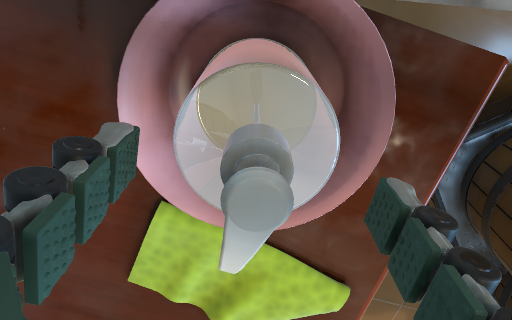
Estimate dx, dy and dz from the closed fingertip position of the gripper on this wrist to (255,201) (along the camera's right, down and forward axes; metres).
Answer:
(-0.001, 0.005, -0.017)

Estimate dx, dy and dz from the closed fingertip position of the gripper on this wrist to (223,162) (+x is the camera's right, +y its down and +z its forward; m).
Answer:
(-0.014, -0.009, 0.007)

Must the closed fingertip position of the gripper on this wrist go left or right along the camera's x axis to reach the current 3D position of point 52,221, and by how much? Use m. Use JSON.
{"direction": "left", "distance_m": 0.048}

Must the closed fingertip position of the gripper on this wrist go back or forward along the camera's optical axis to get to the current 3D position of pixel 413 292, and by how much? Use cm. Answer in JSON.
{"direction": "back", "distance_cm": 2.9}

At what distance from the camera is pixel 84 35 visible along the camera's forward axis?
0.849 feet

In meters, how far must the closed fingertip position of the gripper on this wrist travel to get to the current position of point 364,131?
0.12

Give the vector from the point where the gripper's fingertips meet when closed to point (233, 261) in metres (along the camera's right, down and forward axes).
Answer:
(-0.009, 0.029, -0.003)

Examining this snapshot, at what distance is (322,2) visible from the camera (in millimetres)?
213

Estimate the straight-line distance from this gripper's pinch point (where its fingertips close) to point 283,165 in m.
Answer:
0.01

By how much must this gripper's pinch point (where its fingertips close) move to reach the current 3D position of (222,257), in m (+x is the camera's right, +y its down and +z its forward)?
(-0.014, 0.027, -0.004)

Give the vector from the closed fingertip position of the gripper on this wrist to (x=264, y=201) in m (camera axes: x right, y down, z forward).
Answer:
(0.002, 0.005, -0.017)

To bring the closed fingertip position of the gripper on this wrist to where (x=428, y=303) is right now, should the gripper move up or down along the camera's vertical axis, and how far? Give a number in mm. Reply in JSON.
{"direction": "down", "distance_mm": 31}

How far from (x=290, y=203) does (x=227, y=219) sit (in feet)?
0.08

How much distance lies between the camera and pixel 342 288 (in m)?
0.34

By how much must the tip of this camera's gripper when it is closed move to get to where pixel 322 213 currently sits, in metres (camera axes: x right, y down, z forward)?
(0.044, 0.026, 0.104)

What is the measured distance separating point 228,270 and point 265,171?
0.05m

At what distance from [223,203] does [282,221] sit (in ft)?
0.07

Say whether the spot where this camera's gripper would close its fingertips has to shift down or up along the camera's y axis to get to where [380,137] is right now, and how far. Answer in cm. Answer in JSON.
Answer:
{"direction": "up", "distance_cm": 2.4}

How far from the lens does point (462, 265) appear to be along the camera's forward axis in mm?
107

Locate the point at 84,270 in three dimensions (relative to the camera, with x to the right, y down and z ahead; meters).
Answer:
(-0.155, 0.100, 0.343)
